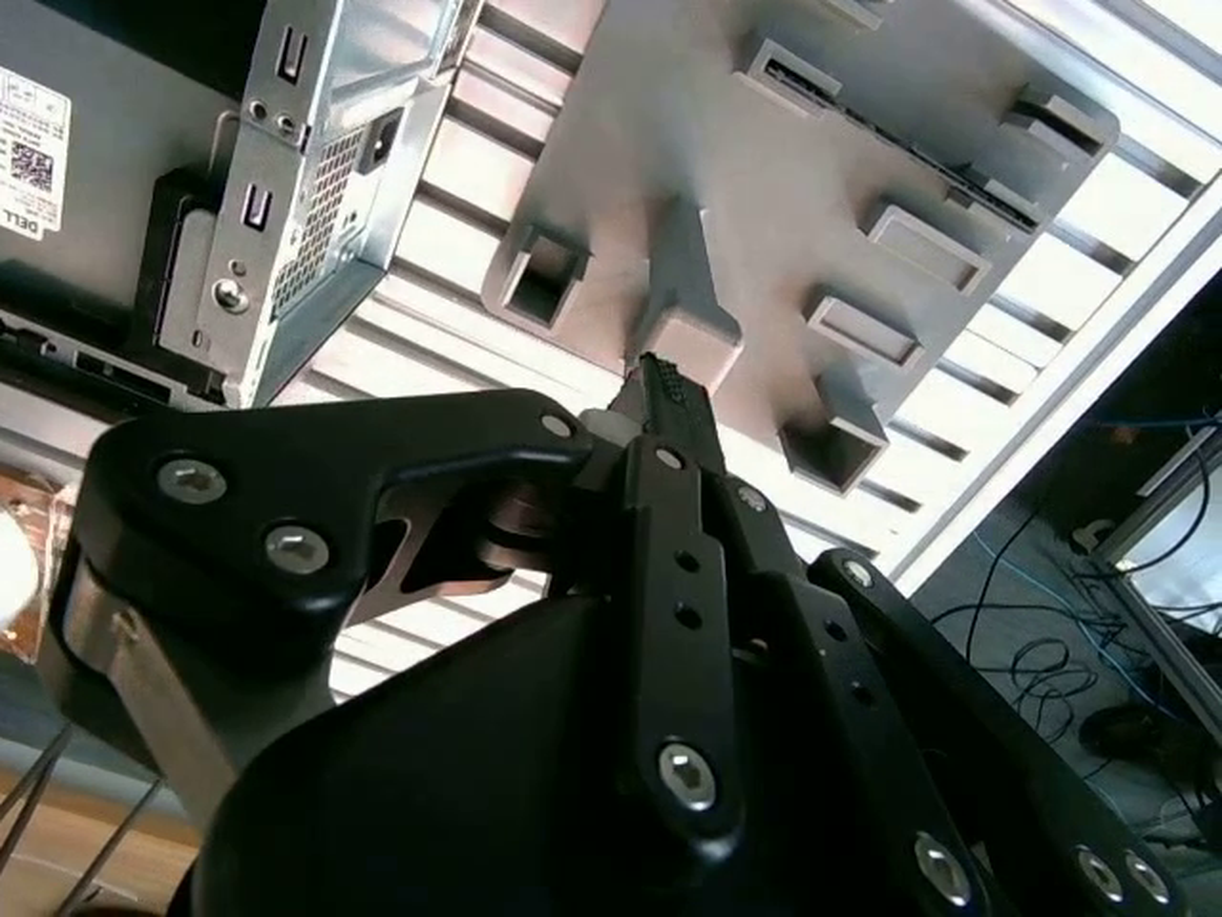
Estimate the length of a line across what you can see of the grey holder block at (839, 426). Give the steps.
Actual span ≈ 5.3 cm
Edge pixels: (801, 475), (864, 396)
Apparent span = √((864 - 801)² + (475 - 396)²) = 101 px
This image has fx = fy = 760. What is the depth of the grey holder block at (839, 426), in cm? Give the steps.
Distance from the camera = focal length × actual span / apparent span = 760 × 5.3 / 101 = 39.9 cm
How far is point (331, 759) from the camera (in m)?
0.061
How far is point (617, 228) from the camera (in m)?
0.350
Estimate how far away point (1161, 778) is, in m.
1.795
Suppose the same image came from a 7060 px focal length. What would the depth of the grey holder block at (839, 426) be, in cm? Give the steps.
Distance from the camera = focal length × actual span / apparent span = 7060 × 5.3 / 101 = 370.5 cm
